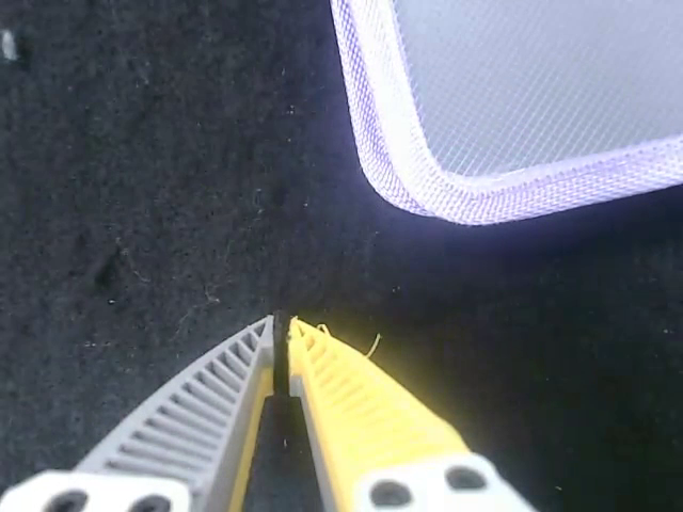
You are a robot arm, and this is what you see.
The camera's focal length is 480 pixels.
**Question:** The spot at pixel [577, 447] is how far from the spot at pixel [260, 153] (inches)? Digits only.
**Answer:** 4.7

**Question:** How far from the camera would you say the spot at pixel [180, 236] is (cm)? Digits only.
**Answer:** 13.8

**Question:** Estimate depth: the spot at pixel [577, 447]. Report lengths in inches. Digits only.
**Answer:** 5.2

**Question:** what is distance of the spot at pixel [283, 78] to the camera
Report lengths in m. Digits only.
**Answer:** 0.142

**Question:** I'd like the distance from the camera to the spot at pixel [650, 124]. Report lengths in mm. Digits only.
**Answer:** 133

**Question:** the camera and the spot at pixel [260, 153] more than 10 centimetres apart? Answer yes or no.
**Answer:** Yes

